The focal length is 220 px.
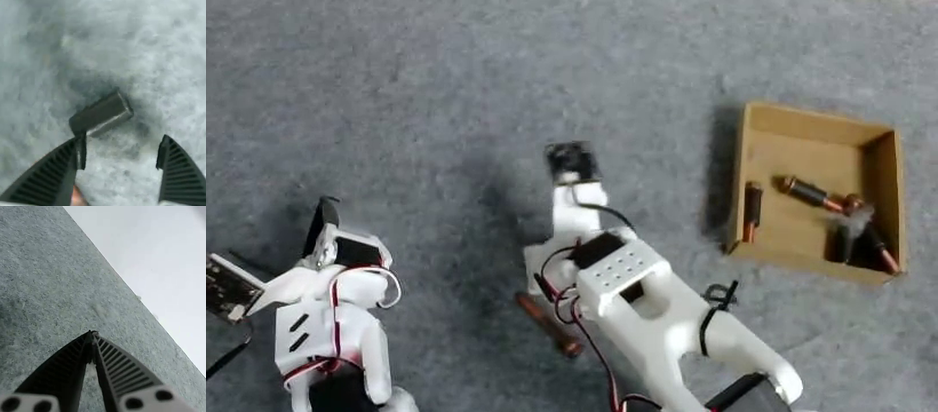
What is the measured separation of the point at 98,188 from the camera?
0.14 meters

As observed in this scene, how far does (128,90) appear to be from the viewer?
13.2cm

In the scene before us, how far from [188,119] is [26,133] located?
103 mm

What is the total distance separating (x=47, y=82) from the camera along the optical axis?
5.48 inches

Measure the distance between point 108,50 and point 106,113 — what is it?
0.126 ft

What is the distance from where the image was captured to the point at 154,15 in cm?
12.5

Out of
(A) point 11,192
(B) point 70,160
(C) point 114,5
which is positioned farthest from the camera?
(C) point 114,5

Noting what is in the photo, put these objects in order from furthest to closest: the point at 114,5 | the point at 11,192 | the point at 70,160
the point at 114,5 > the point at 70,160 > the point at 11,192

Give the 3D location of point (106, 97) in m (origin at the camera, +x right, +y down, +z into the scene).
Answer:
(0.002, -0.003, 0.129)

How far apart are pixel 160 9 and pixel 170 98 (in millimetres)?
51

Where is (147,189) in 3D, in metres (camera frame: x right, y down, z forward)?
(0.027, 0.054, 0.137)

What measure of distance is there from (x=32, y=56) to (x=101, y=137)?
2.66 inches

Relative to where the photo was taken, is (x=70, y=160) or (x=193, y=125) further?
(x=193, y=125)

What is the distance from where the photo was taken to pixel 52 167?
3.80 inches

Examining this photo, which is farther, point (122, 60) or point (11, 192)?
point (122, 60)

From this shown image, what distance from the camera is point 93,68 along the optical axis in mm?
134

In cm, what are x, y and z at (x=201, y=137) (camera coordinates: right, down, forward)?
(5.8, 2.0, 12.8)

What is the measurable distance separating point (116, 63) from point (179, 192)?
0.255 feet

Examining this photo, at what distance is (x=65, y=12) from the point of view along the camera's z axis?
0.434 ft

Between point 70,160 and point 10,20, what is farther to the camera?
point 10,20

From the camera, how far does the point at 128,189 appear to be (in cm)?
13.8

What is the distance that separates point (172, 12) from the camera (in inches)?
4.86

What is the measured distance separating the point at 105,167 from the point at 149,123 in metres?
0.04
